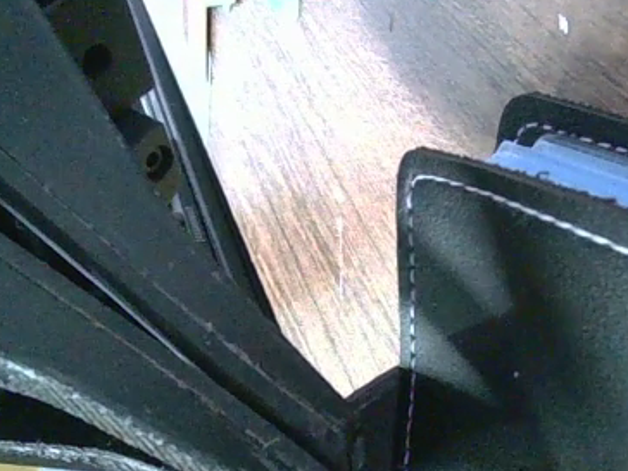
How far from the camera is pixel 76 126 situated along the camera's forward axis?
0.270ft

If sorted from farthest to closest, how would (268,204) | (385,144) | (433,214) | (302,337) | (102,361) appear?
(268,204) → (302,337) → (385,144) → (433,214) → (102,361)

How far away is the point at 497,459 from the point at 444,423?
0.039ft

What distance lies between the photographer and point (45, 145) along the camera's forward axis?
0.08m

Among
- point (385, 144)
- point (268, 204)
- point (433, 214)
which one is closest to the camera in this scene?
point (433, 214)

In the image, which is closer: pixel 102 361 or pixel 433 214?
pixel 102 361

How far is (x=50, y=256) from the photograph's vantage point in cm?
8.0

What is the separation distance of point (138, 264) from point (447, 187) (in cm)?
4.0

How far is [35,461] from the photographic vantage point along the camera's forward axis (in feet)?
0.34

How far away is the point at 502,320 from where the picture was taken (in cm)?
8.6

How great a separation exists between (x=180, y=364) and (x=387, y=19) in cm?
10.7

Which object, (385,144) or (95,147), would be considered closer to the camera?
(95,147)

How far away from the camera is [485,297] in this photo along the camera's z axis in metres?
0.09

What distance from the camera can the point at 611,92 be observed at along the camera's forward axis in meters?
0.09

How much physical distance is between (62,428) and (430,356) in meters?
0.06

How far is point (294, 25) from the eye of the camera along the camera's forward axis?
0.21m

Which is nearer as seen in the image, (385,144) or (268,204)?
(385,144)

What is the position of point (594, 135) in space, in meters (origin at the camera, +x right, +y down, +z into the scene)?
(0.037, -0.013, 0.088)

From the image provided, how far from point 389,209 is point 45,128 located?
9.7 centimetres

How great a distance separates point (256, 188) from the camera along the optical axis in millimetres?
286

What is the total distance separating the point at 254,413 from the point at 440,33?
0.294ft

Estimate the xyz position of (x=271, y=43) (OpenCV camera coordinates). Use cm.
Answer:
(-1.4, -6.5, 23.9)

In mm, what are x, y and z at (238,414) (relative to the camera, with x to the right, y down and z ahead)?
(-8, 19, 73)
